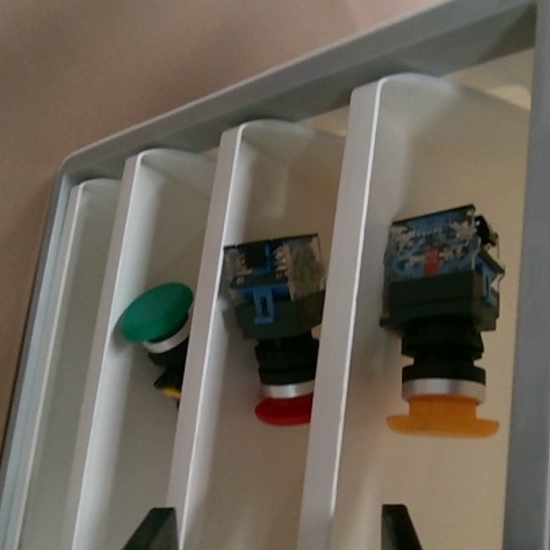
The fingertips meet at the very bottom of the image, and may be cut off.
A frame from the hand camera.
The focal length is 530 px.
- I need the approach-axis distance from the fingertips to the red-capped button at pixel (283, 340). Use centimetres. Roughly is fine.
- About 6 cm along the axis.
